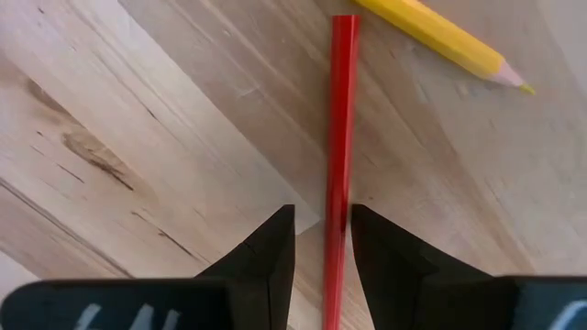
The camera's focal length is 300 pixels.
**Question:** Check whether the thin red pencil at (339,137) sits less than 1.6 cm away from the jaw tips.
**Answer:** No

